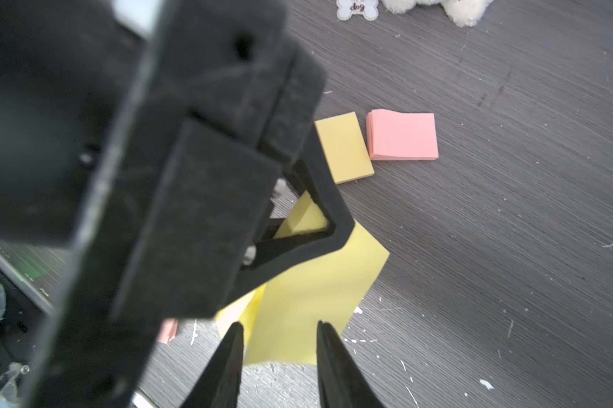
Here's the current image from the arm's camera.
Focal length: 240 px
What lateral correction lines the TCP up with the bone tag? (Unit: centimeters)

Seen from the wrist camera, the bone tag is offset from the fingertips by 9.4 cm right.

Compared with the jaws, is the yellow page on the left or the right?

Relative to the end effector, the yellow page falls on the right.

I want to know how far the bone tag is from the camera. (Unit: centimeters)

Relative to the camera, the bone tag sits at a depth of 31.4 cm.

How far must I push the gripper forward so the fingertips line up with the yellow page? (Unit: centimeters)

To be level with the yellow page, the gripper must still advance 2.8 cm.

